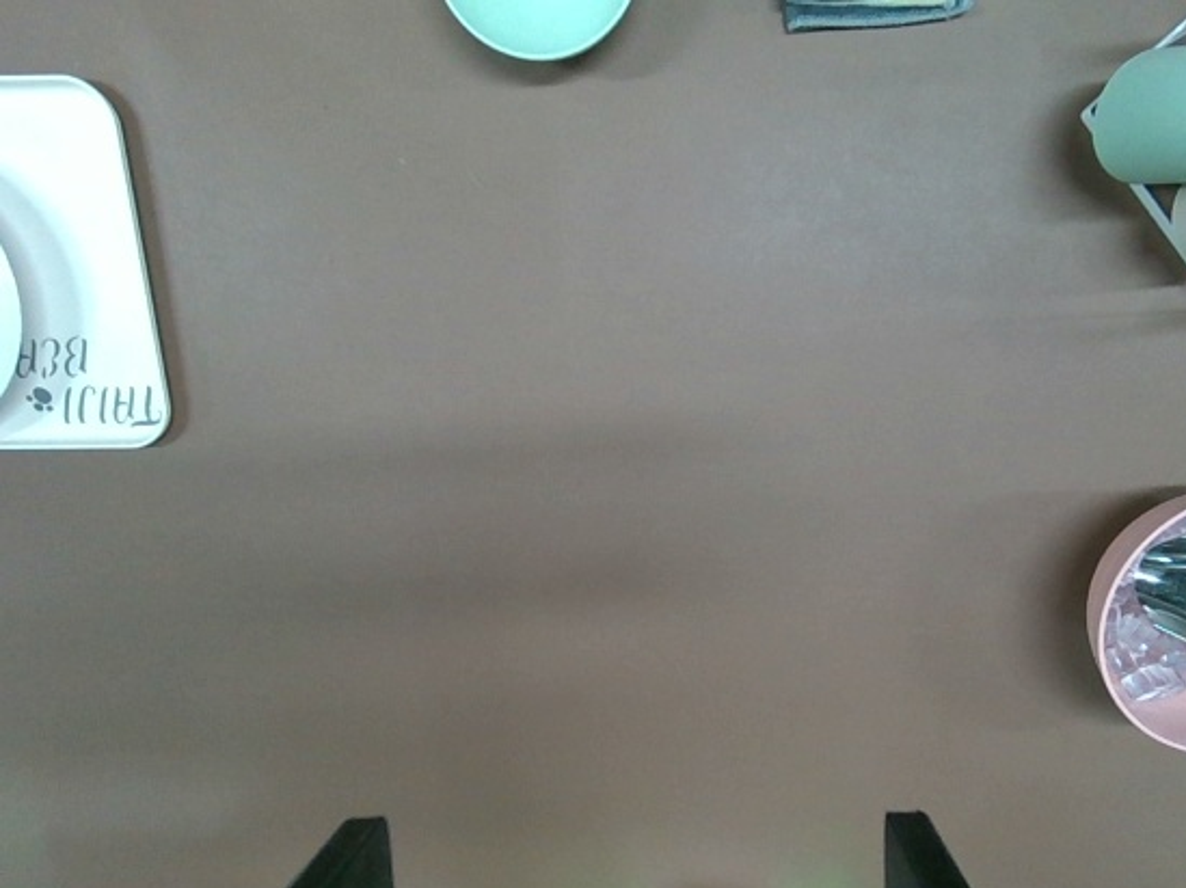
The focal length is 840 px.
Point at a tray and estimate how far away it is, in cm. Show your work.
Pixel: (89, 383)
Opposite edges: (85, 83), (85, 448)
Span in pixels = 448 - 83 = 365 px
Actual span ≈ 26.7 cm
Distance = focal length * actual span / span in pixels = 840 * 26.7 / 365 = 61.4 cm
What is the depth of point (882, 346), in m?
0.62
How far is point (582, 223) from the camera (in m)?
0.61
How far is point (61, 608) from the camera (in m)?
0.70
